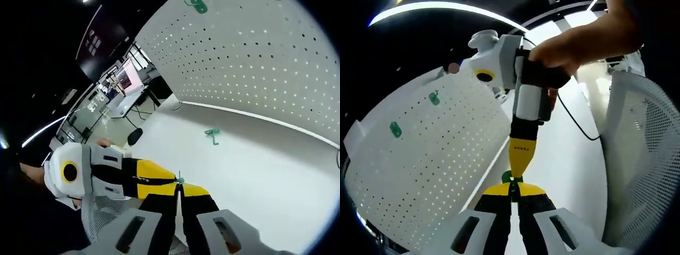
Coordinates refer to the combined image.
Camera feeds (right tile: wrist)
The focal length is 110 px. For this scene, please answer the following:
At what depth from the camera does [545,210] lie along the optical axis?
0.06 m

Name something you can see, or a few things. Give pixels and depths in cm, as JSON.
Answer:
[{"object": "small green hook", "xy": [509, 177], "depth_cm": 12.0}, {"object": "white pegboard mounting plate", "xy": [436, 154], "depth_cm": 26.2}]

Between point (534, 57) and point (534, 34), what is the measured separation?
5626mm

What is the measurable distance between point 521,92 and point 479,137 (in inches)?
13.03

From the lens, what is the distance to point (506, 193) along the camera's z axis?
82mm

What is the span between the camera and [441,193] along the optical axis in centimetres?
23.9

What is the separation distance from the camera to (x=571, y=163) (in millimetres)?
237

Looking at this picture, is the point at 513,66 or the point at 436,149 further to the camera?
the point at 436,149

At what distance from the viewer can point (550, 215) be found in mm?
49

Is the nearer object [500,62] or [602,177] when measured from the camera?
[500,62]

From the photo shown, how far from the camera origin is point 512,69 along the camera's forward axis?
12.0 cm

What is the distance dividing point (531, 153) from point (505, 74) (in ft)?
0.33

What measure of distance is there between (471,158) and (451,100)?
0.669 feet

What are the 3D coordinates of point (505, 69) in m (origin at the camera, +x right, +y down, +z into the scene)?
(-0.008, -0.072, 0.122)

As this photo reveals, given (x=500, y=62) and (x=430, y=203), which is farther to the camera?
(x=430, y=203)

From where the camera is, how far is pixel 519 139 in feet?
0.34

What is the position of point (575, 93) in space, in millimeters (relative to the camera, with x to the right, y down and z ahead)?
(338, -191, 507)

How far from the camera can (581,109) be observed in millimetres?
376
